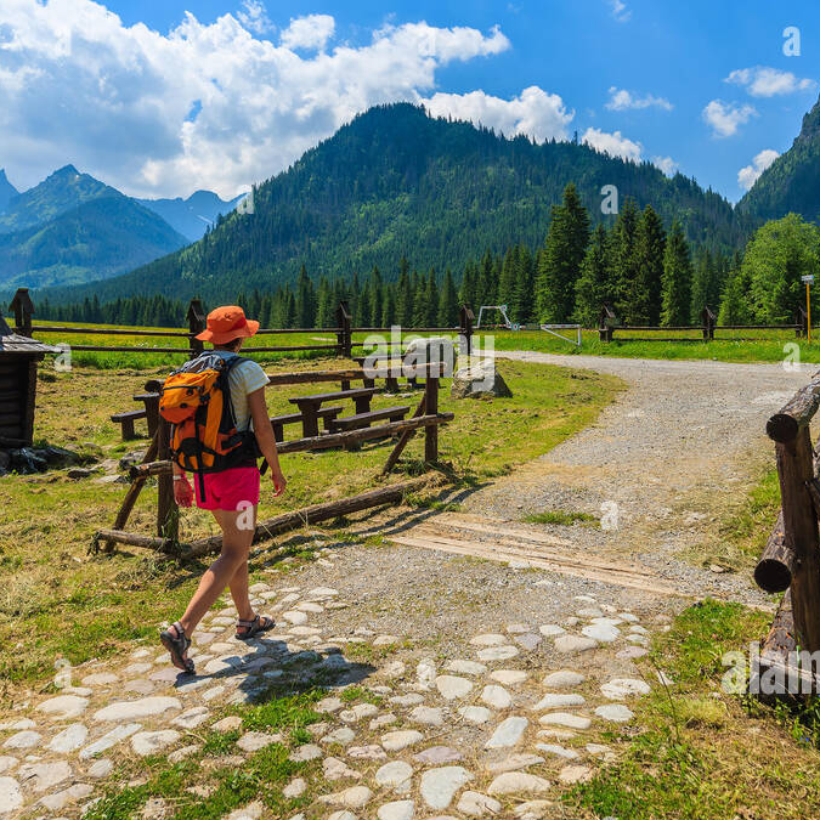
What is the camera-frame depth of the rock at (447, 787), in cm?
328.5
